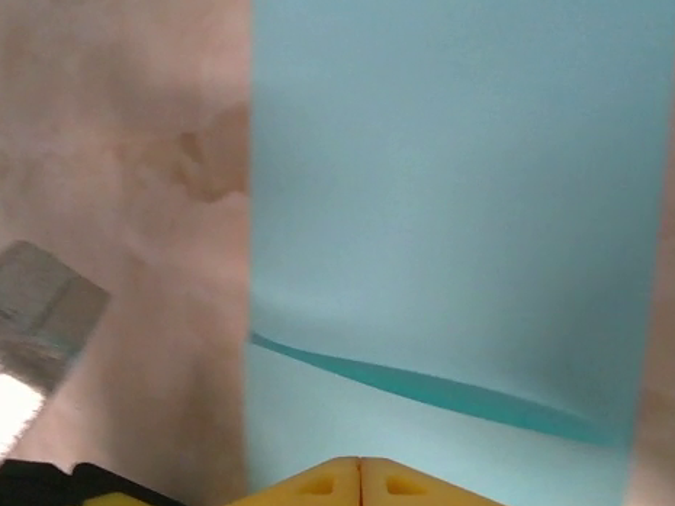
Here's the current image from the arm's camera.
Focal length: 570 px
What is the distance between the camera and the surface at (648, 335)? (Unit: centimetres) 9.6 cm, roughly.
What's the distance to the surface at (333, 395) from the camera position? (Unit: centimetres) It's 14.1 cm away.
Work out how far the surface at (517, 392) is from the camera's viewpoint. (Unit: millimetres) The depth is 111 mm.
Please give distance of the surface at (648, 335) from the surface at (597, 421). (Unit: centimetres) About 1.9 cm, straight-line.
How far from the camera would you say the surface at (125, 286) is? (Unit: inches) 7.8 in.
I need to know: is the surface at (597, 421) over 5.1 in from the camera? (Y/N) N
